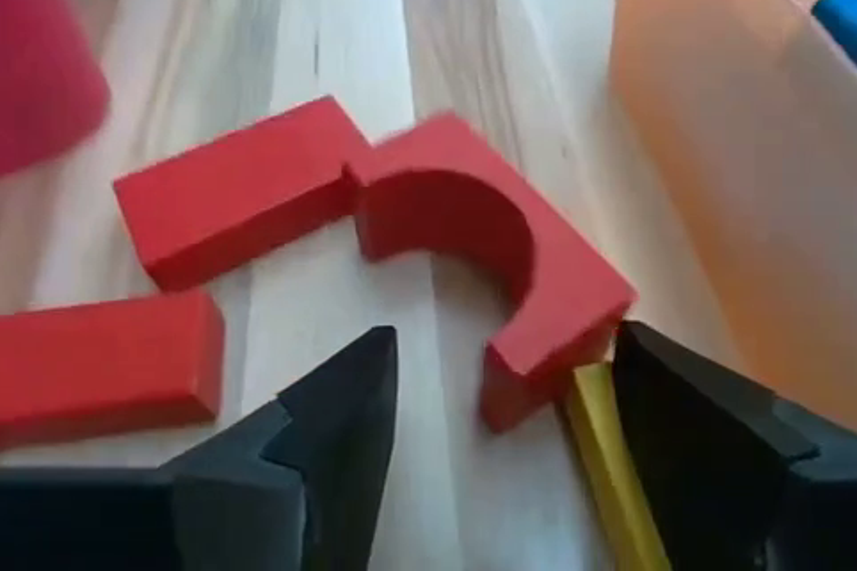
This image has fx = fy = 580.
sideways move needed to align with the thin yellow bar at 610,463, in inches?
0.7 in right
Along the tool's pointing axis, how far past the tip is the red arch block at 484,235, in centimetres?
2.8 cm
